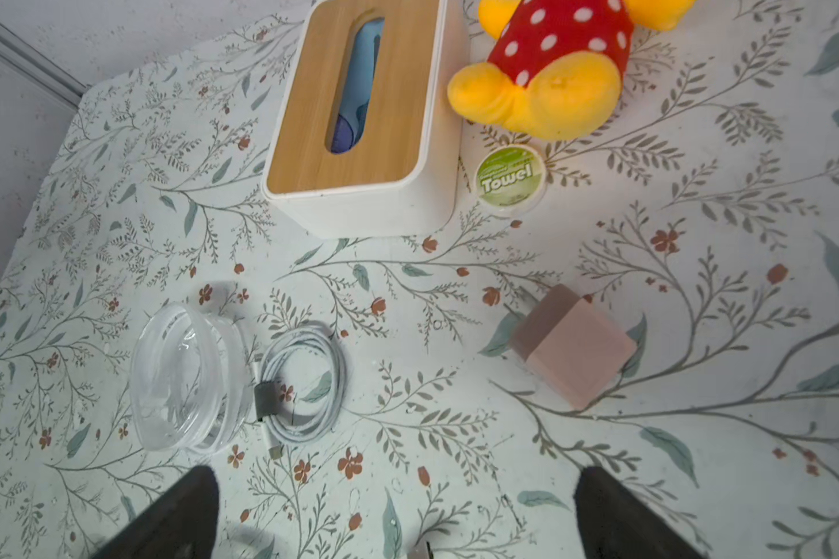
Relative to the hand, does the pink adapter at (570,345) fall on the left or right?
right
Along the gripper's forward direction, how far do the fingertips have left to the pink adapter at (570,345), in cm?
9.3
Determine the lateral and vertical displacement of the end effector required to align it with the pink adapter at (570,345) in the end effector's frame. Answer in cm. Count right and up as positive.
(8.4, -2.7)
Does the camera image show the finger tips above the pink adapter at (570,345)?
no
